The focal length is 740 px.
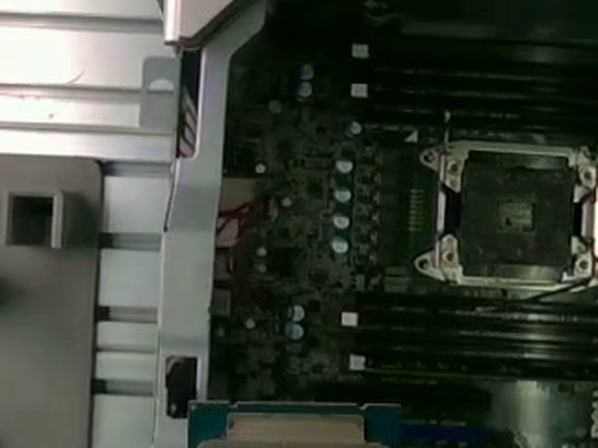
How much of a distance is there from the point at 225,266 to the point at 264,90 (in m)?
0.094

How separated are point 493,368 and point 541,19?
6.94 inches

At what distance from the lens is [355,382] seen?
0.384 m

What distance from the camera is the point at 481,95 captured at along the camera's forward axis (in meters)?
0.390

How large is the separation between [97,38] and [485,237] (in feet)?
0.772

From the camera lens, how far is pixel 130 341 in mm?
399

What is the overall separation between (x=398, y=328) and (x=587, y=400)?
0.351 feet

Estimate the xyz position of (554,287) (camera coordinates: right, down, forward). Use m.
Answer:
(0.132, 0.033, 0.393)

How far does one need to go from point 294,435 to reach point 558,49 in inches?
12.04

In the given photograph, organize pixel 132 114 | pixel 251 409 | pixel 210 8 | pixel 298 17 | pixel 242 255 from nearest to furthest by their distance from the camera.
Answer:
1. pixel 251 409
2. pixel 210 8
3. pixel 298 17
4. pixel 242 255
5. pixel 132 114

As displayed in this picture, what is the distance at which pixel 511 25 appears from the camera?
14.44 inches

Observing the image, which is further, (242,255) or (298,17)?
(242,255)

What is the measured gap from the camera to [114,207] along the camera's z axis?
399mm

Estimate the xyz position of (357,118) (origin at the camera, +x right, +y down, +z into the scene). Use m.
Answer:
(0.030, -0.055, 0.386)

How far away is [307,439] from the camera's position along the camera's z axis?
151 millimetres

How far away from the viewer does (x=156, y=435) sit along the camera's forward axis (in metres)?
0.230

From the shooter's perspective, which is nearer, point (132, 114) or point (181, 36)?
point (181, 36)

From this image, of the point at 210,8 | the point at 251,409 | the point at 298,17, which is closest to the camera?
the point at 251,409

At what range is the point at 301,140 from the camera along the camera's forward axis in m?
0.385

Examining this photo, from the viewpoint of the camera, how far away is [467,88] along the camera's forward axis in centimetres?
39.0

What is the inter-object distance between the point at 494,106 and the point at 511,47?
32 mm

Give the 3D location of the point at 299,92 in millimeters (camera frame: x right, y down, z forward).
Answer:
(0, -68, 379)
